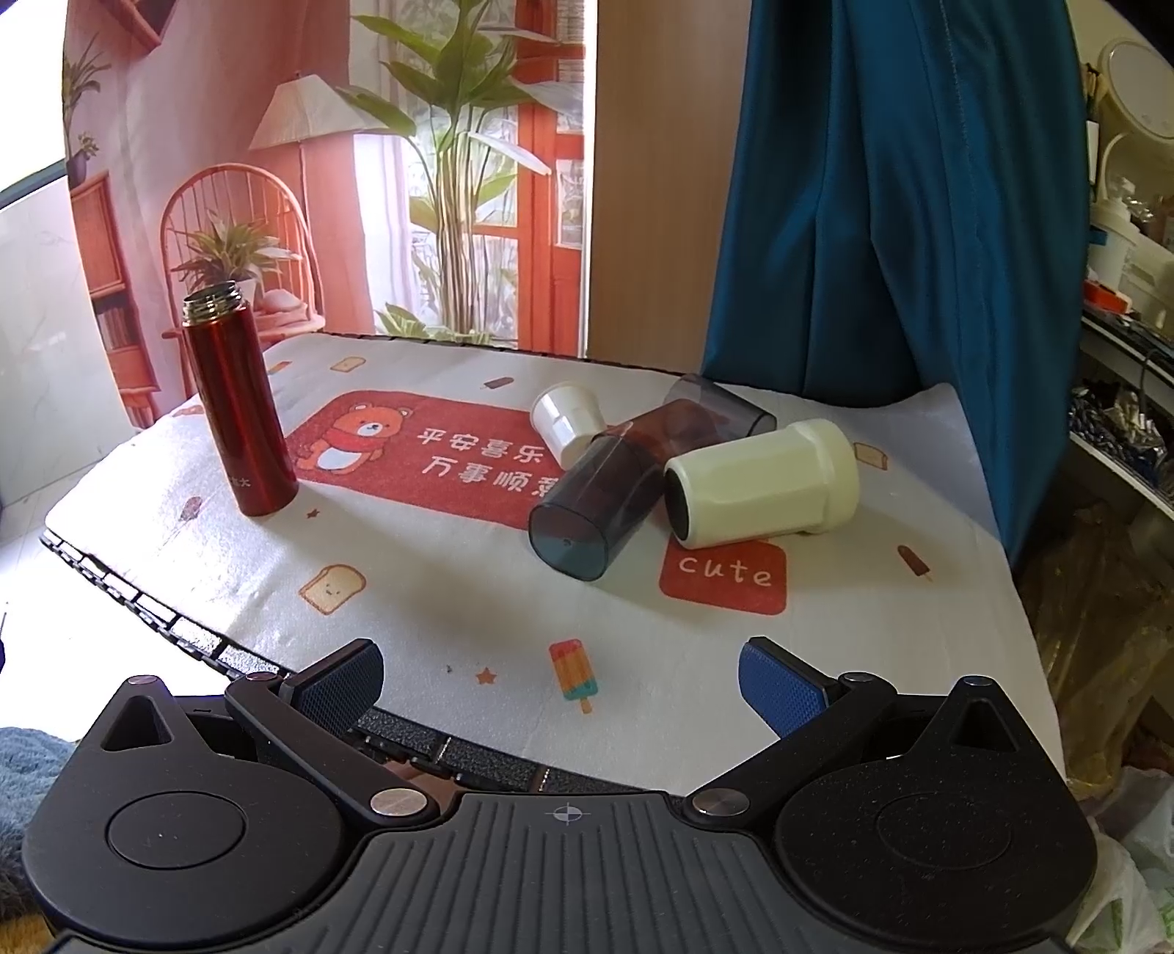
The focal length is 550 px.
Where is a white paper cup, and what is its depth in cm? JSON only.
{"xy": [564, 415], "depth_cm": 46.7}
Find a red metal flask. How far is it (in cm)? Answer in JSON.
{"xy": [218, 319], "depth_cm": 33.4}
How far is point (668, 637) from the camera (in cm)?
34.7
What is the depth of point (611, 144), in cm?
66.4
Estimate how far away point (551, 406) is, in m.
0.476
